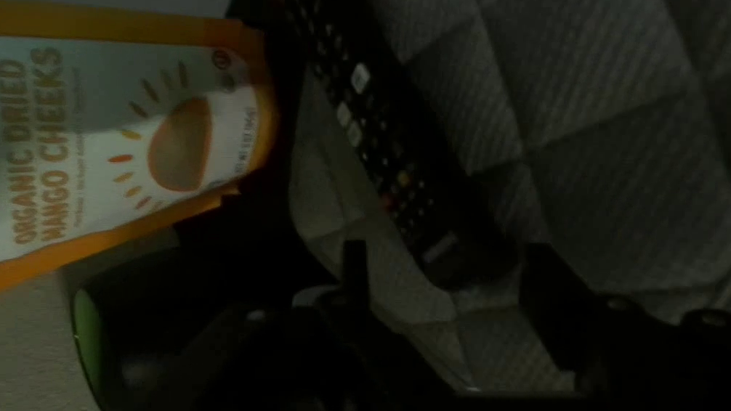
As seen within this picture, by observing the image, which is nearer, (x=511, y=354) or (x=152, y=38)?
(x=511, y=354)

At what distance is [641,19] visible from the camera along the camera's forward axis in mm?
153

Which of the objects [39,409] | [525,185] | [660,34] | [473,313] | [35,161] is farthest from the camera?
[39,409]

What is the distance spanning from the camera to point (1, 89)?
222mm

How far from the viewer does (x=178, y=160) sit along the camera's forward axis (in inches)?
11.39

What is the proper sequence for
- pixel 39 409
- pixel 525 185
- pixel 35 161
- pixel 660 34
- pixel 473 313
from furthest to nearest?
pixel 39 409, pixel 35 161, pixel 473 313, pixel 525 185, pixel 660 34

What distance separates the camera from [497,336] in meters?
0.208

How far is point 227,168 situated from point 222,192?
0.042m

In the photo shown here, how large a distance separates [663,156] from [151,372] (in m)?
0.267

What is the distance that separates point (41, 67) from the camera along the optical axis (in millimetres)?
227

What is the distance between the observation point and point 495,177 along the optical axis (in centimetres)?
19.6

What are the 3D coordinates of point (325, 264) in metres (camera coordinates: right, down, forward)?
(-0.022, 0.032, 0.286)

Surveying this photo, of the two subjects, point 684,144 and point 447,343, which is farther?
point 447,343

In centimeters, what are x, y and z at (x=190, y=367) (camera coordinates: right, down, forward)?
(-3.3, 3.1, 9.9)

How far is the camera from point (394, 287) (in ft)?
0.813

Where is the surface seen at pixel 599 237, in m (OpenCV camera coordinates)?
(0.074, 0.010, 0.172)

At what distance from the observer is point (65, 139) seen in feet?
0.804

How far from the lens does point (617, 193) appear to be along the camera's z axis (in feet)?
0.542

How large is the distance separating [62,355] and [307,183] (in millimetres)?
238

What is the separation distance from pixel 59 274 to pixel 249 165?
195 millimetres

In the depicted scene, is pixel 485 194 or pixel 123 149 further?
pixel 123 149

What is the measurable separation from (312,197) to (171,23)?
0.113 meters

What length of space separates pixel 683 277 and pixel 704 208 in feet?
0.069
